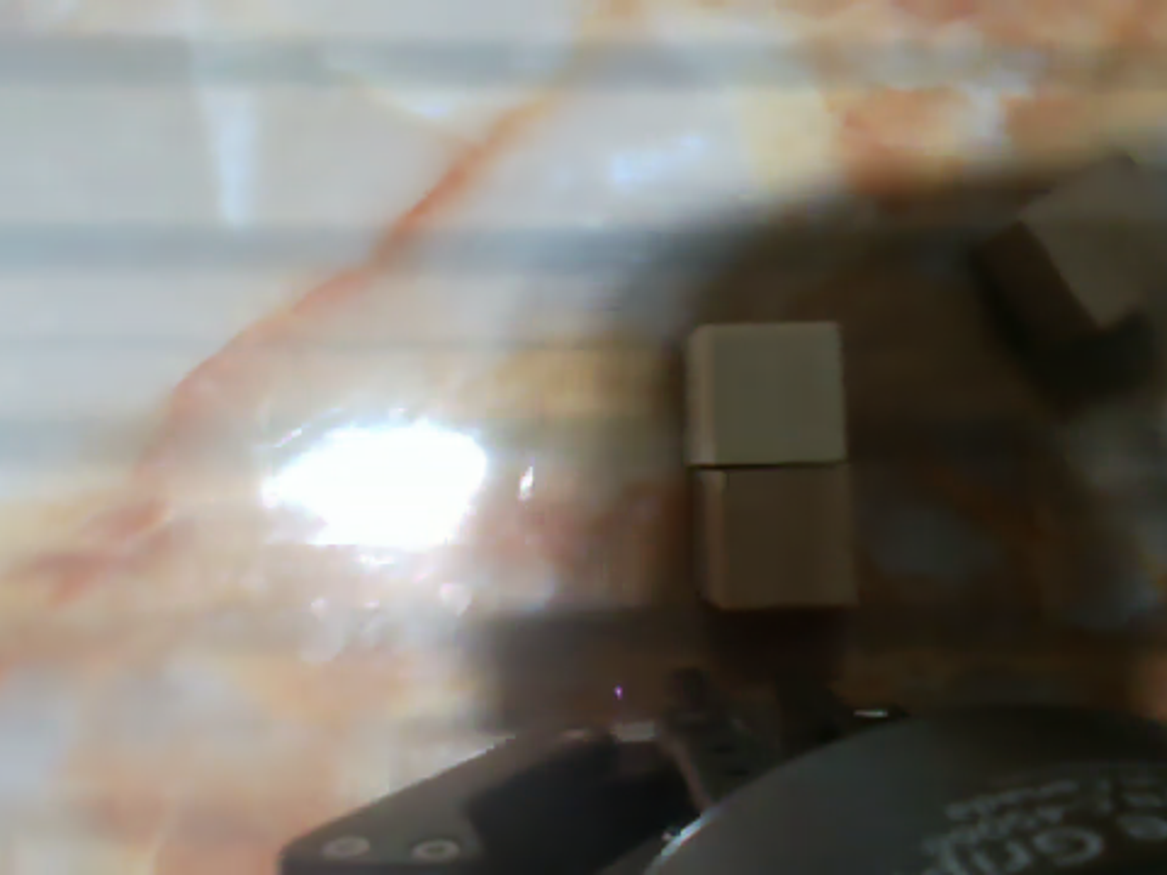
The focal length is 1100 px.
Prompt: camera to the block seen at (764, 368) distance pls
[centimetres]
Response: Approx. 23.5 centimetres

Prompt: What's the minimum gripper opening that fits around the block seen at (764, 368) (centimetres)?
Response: Approx. 3.3 centimetres

